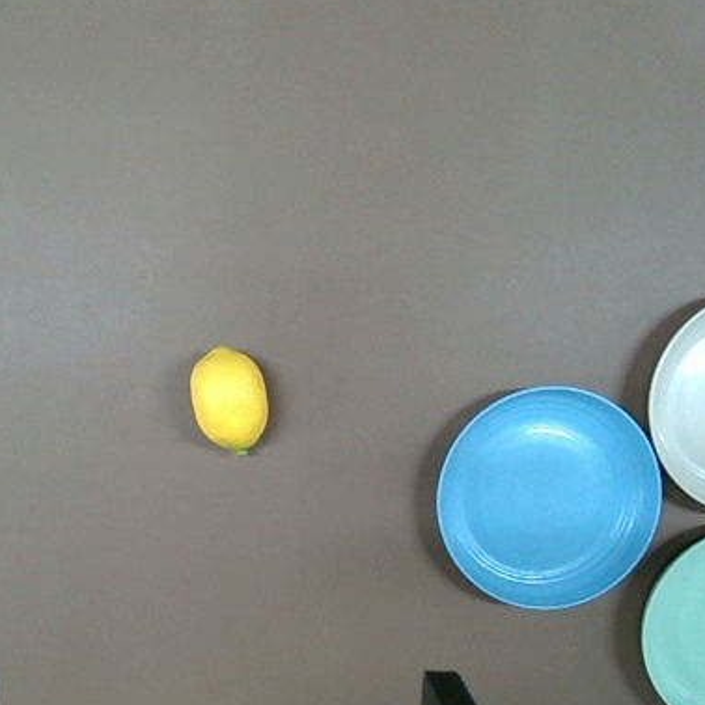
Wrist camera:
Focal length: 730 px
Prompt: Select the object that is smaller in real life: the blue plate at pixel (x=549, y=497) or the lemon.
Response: the lemon

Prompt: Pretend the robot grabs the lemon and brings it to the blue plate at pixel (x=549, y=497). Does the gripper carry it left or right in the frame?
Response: right

